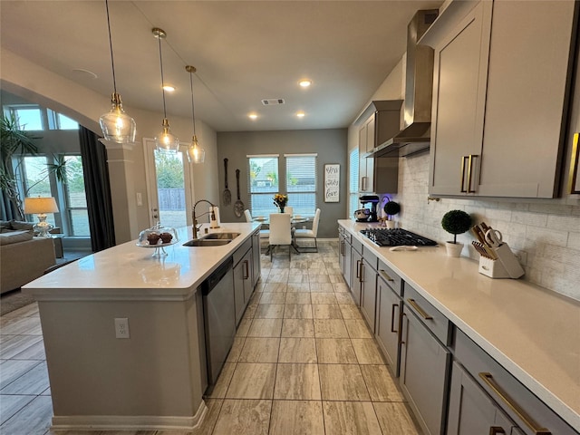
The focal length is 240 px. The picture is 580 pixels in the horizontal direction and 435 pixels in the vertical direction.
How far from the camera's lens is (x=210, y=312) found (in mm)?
1657

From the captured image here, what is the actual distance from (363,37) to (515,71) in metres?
1.78

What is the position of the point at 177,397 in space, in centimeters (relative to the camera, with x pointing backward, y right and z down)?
(-145, -68, 108)

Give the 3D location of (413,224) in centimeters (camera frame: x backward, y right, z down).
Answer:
(-268, 137, 8)

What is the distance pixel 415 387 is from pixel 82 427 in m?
2.01

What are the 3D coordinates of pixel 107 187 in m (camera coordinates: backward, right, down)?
(-5.13, -3.88, -0.64)

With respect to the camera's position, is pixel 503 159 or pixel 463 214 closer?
pixel 503 159

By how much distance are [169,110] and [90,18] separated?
8.24 ft

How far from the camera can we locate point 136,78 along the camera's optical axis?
10.5 feet

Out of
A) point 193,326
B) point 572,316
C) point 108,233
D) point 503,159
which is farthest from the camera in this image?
point 108,233

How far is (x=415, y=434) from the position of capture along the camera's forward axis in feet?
4.63

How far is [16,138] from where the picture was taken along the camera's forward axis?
17.5 ft

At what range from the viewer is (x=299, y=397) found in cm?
168

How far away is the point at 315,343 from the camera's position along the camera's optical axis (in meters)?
2.28

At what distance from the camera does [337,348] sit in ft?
7.20

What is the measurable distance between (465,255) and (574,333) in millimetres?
1035

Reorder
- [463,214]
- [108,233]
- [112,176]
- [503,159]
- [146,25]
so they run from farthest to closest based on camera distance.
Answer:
[108,233], [112,176], [146,25], [463,214], [503,159]

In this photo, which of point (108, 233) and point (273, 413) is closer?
point (273, 413)

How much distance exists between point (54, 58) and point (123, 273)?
2.89 metres

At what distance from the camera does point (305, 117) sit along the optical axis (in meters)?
5.05

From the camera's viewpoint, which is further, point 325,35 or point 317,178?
point 317,178

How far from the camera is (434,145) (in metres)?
1.71

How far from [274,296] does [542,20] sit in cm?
318
